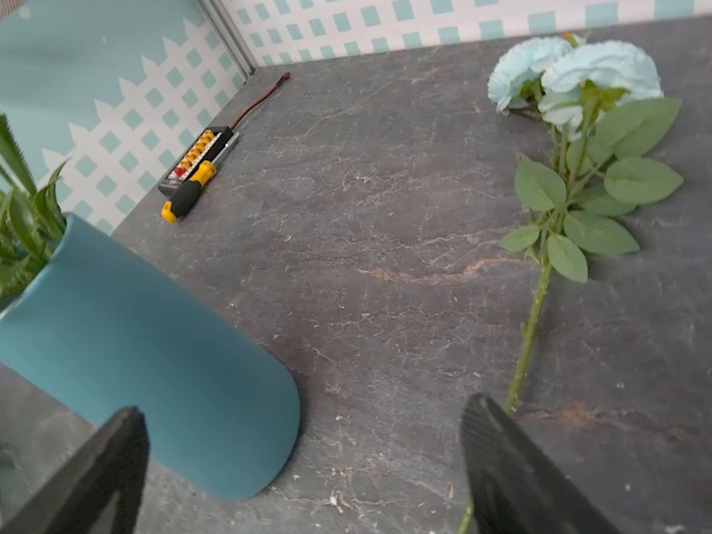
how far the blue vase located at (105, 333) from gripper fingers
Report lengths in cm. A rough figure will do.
Distance is 14 centimeters.
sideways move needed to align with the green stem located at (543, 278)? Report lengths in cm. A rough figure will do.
About 16 centimeters to the right.
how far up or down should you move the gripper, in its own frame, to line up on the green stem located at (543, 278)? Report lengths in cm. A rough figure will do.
Go 7 centimeters down.
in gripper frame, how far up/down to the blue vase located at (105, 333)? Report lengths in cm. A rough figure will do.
It's 5 centimeters down.
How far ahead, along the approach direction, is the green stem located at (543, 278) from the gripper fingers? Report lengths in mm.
Something like 161 millimeters.
